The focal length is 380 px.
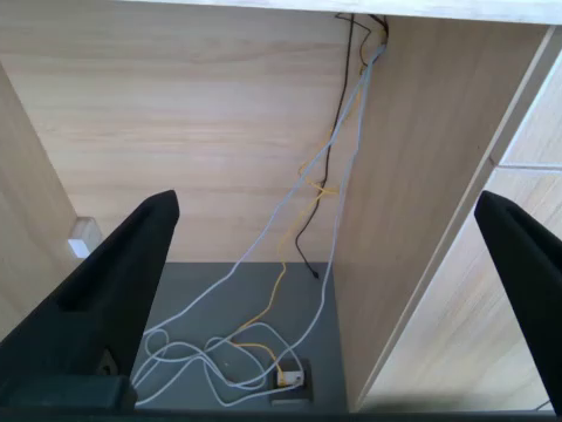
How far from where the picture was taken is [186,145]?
88.4 cm

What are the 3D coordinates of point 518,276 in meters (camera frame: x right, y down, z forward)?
(0.063, 0.017, 0.100)

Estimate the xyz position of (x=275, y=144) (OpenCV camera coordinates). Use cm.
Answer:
(-0.8, -14.4, 87.4)

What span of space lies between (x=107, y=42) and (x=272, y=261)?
2.247ft

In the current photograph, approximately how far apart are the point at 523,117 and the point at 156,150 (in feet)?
2.477

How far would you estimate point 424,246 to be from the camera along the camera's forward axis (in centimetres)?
49.3

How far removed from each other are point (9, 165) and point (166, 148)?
0.289m

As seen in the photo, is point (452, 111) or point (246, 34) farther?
point (246, 34)

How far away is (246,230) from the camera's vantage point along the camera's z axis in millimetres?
1071

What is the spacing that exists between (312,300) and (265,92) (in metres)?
0.573

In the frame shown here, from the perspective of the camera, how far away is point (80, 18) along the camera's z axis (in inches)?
27.79

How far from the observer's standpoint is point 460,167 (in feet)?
1.335

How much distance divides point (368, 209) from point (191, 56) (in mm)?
441

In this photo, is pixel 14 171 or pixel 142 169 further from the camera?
pixel 142 169

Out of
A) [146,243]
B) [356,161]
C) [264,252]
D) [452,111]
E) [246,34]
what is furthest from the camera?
[264,252]

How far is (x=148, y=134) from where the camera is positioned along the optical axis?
86.4cm

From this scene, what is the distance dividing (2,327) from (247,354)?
513 mm

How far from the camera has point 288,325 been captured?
1.031m

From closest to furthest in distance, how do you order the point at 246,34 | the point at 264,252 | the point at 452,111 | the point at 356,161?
the point at 452,111 < the point at 246,34 < the point at 356,161 < the point at 264,252

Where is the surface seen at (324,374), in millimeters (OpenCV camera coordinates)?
(112, 406, 958)

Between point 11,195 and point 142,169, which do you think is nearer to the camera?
point 11,195

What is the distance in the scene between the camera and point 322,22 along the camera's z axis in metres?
0.698

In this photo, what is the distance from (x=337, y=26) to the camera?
697 millimetres
